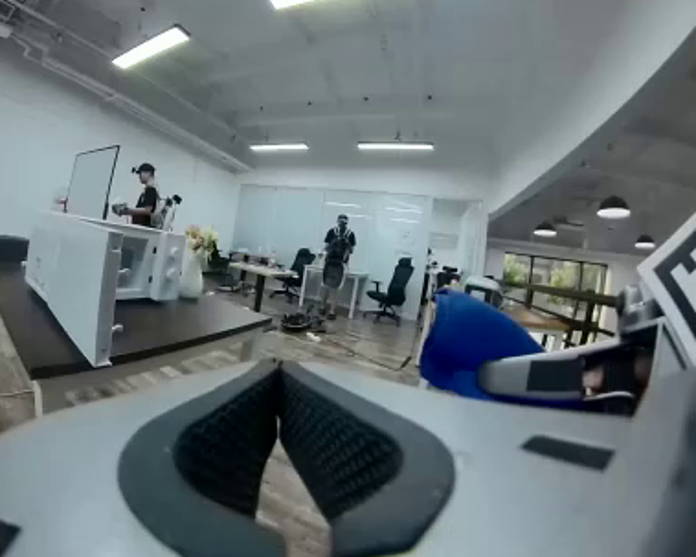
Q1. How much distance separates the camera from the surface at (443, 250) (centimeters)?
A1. The camera is 548.2 centimeters from the surface at (443, 250).

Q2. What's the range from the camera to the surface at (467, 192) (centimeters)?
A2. Around 504.7 centimeters.

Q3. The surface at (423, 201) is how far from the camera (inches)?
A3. Around 204.6 inches.

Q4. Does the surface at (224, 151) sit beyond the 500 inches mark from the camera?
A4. no

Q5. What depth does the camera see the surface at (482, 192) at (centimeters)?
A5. About 499.4 centimeters from the camera.

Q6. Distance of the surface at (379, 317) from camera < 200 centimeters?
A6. no

